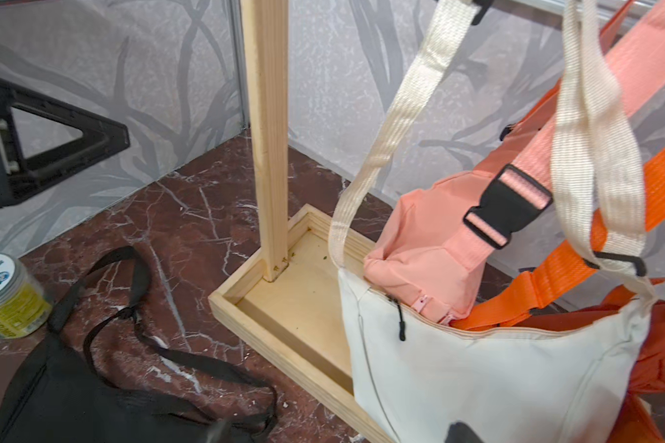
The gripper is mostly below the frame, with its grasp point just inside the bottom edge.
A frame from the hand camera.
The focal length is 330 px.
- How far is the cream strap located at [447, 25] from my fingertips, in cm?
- 23.5 centimeters.
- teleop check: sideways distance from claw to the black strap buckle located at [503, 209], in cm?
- Right 13.4 centimeters.
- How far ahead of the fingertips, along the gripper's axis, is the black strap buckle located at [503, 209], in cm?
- 19.3 centimeters.
